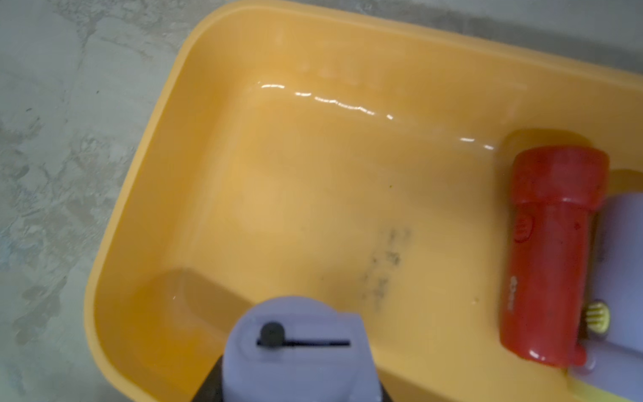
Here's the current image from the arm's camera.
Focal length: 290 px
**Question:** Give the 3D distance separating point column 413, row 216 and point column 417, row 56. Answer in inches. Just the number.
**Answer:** 4.1

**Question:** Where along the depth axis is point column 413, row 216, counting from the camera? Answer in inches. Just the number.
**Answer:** 9.0

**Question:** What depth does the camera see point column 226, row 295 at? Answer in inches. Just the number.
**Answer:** 9.0

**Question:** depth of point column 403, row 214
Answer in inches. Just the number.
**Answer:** 9.0

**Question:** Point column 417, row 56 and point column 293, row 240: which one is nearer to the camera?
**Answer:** point column 417, row 56

